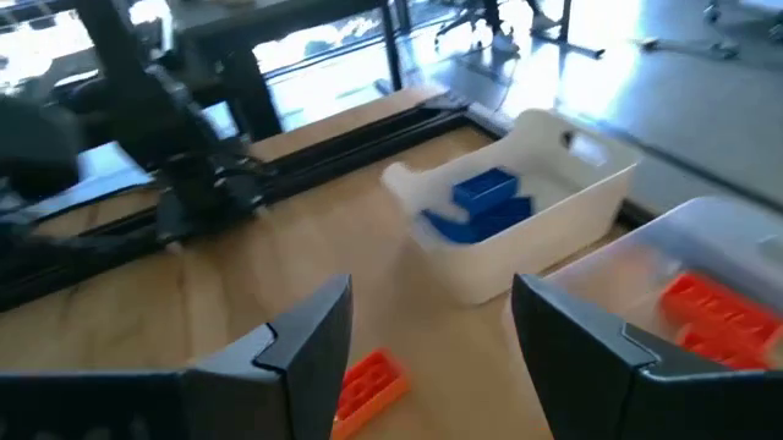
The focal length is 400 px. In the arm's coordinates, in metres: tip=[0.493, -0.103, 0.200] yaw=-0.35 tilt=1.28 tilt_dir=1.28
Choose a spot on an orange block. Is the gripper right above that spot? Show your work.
Orange block: pixel (376, 385)
Spot straight below the gripper: below the image
Error right in the image ≈ -0.059 m
Error up in the image ≈ 0.077 m
Image right, in the arm's axes = (cos(yaw), sin(yaw)) = (cos(-0.35), sin(-0.35)) = (0.939, -0.343)
Image up, in the arm's axes = (-sin(yaw), cos(yaw)) = (0.343, 0.939)
Move = error right * image right + error up * image up = -0.059 * (0.939, -0.343) + 0.077 * (0.343, 0.939) = (-0.029, 0.093) m
Target = tip + move = (0.493, -0.103) + (-0.029, 0.093) = (0.464, -0.010) m
Distance to move = sqrt((-0.029)^2 + 0.093^2) = 0.097 m
Lined up (within 0.02 m)? 0.097 >= 0.02, so no
